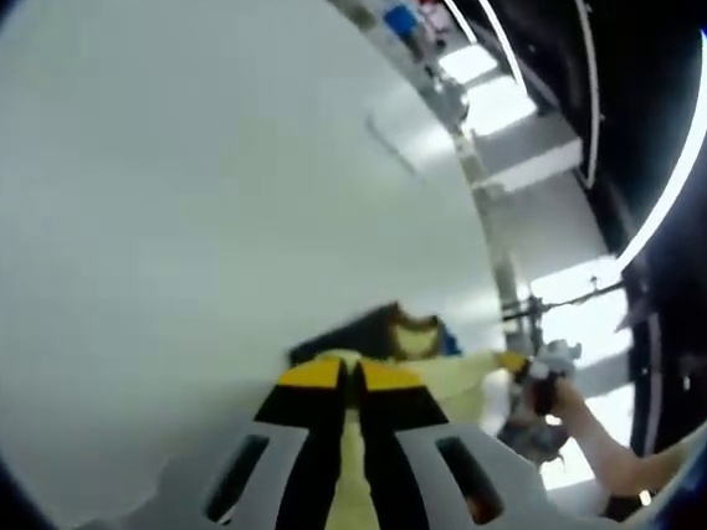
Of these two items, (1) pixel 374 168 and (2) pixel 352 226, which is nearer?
(2) pixel 352 226

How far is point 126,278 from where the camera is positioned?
0.09 m

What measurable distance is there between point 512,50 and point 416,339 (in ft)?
22.25

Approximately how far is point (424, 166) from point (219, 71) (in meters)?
0.46

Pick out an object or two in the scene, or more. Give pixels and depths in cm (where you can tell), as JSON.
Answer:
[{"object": "pale yellow garment", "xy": [469, 380]}, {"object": "brown collar", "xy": [410, 327], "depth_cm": 27.6}, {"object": "dark blue template", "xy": [336, 338], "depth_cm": 18.4}, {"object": "white table", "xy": [189, 206], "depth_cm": 13.1}]

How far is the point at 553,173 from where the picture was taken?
356.2 centimetres

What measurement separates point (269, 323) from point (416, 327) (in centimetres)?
18.3

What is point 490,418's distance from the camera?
0.50 meters

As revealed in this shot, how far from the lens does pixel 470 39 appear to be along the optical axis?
5.19 m

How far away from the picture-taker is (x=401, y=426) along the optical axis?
73 millimetres

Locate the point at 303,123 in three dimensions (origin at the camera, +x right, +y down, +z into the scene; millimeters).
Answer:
(-51, -145, 240)

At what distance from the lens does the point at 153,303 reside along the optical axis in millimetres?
104

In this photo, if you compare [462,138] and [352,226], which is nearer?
[352,226]

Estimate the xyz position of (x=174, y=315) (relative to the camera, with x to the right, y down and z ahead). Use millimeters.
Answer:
(-91, 28, 111)

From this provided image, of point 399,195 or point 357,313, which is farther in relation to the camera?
point 399,195

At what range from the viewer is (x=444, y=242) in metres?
0.48

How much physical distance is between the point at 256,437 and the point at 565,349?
491 mm

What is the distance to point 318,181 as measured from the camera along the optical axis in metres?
0.23
